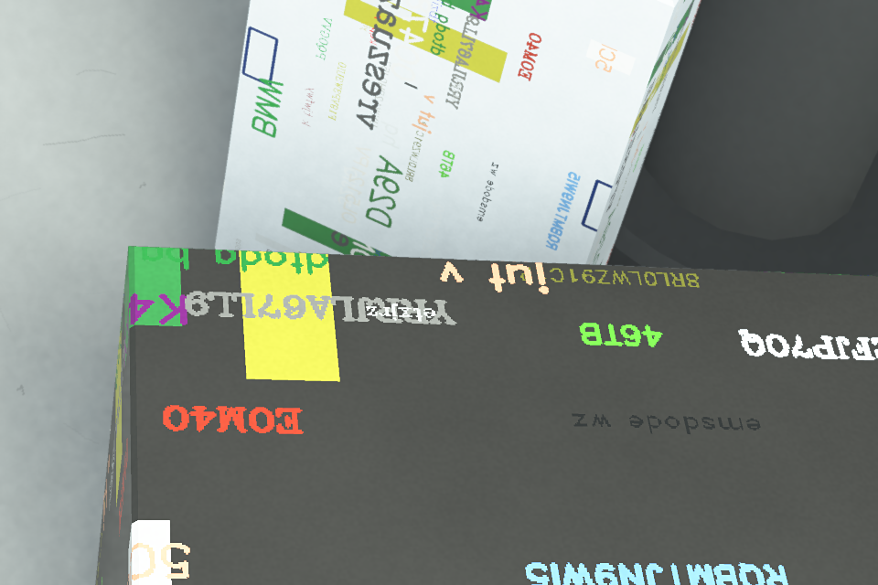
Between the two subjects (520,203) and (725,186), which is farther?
(725,186)

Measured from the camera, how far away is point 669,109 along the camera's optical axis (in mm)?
552

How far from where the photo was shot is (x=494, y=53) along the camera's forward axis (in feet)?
1.39

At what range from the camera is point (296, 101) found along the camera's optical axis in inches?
18.02

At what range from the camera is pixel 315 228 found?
483mm

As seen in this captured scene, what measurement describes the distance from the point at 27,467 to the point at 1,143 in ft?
0.38

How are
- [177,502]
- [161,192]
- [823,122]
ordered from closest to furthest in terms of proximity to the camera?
[177,502], [823,122], [161,192]

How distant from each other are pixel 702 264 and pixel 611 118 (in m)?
0.13

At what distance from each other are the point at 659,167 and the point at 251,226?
0.426 ft

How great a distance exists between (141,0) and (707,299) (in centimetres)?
36.4

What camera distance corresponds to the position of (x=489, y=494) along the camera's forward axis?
0.27 metres

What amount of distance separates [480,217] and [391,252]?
29 mm

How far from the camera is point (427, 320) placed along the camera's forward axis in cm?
29.3

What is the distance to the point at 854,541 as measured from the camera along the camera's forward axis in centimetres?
28.0

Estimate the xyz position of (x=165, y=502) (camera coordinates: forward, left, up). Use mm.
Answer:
(264, 35, -27)

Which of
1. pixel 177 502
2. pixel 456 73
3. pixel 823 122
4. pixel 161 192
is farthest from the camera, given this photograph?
pixel 161 192

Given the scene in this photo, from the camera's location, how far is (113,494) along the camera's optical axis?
30.7 cm

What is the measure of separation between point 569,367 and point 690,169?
0.885ft

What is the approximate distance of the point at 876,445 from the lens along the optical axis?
29.2cm

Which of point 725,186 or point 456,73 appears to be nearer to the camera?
point 456,73

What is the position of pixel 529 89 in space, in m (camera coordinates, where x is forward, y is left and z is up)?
(0.427, -0.019, 0.043)

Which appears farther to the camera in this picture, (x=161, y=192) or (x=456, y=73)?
(x=161, y=192)

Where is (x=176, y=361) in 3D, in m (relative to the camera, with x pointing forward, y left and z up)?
(0.279, 0.036, -0.009)
